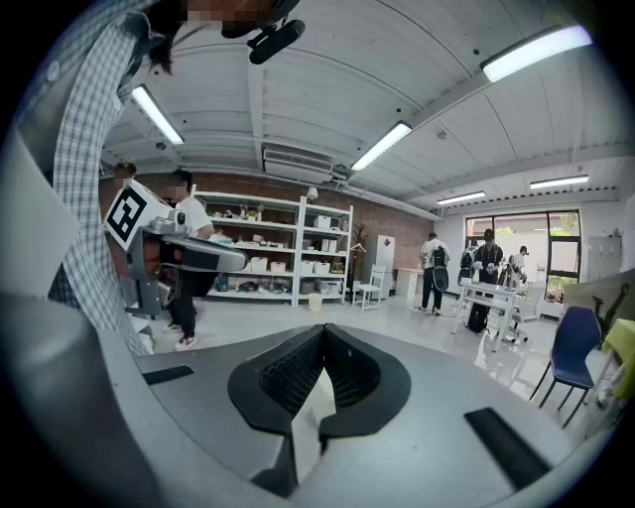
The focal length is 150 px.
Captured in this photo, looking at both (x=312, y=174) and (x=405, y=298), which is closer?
(x=312, y=174)

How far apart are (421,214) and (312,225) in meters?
3.445

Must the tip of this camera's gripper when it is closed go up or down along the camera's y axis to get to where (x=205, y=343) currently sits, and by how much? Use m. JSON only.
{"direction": "down", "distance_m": 0.875}

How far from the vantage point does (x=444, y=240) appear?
14.083 ft

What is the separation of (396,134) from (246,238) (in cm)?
300.2

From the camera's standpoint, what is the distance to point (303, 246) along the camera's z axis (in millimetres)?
2951

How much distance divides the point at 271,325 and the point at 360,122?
3.023 m

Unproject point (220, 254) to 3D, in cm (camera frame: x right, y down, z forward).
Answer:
(-12.7, 0.1, 16.0)

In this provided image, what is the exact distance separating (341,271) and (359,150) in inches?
89.91

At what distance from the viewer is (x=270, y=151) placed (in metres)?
2.146

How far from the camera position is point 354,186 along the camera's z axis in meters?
3.648

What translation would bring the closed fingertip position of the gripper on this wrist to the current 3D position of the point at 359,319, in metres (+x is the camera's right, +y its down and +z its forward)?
(0.545, 1.001, 2.147)

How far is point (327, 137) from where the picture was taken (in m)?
2.055

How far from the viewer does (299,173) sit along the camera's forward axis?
2.729 m

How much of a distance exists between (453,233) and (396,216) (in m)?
2.155

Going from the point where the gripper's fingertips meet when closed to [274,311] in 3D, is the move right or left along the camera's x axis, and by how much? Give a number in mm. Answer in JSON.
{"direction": "left", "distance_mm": 828}

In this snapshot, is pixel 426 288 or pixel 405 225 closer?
pixel 426 288

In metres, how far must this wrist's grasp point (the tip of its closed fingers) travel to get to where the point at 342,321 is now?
2.273

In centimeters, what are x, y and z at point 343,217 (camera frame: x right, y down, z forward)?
(39.9, -81.0, 327.9)

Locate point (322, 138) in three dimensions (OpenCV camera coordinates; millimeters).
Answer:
(-49, -1889, 2094)

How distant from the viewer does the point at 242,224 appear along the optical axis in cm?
250.5

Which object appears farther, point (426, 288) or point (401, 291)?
point (401, 291)

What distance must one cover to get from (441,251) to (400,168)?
1.830 m

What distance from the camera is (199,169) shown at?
7.698 feet

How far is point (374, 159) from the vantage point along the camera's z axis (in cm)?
193.8

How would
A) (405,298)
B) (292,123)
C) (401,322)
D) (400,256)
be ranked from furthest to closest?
1. (400,256)
2. (405,298)
3. (401,322)
4. (292,123)

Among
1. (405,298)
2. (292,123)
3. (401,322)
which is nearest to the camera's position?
(292,123)
